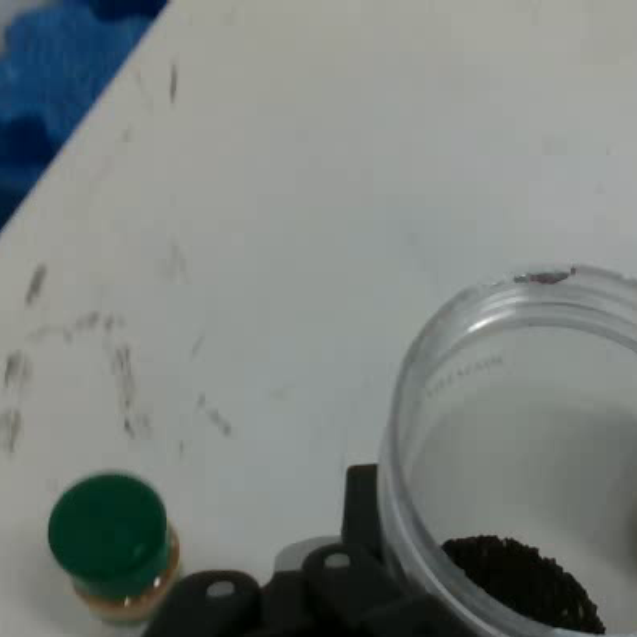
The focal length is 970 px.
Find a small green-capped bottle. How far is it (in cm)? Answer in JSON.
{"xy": [109, 544], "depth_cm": 30.5}
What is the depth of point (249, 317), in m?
0.475
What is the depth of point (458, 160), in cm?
53.3
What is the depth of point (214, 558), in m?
0.410
